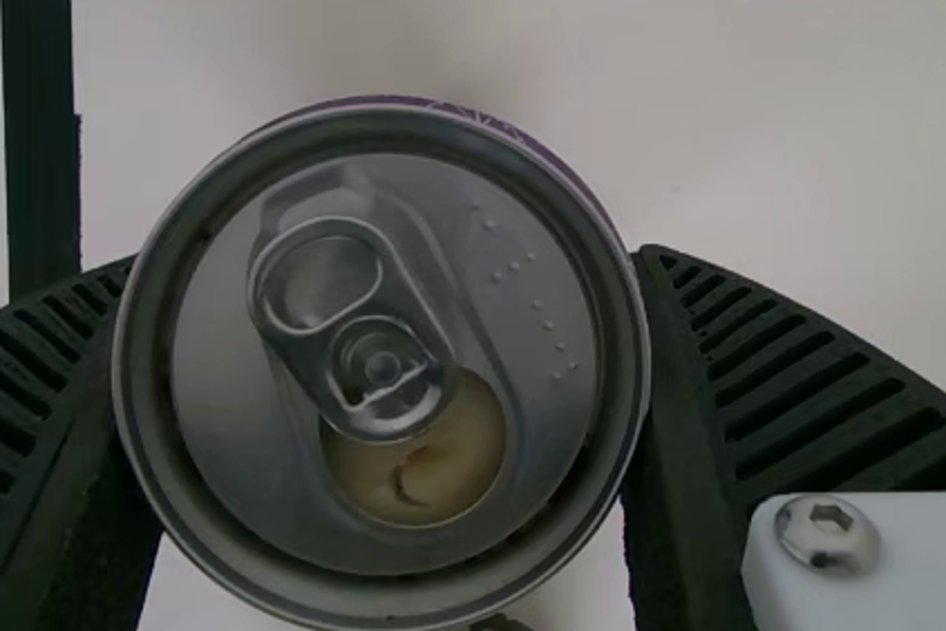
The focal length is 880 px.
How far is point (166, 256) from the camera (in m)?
0.09
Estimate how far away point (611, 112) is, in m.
0.24
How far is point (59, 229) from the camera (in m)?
0.24
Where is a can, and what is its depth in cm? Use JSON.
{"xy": [383, 345], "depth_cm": 8.5}
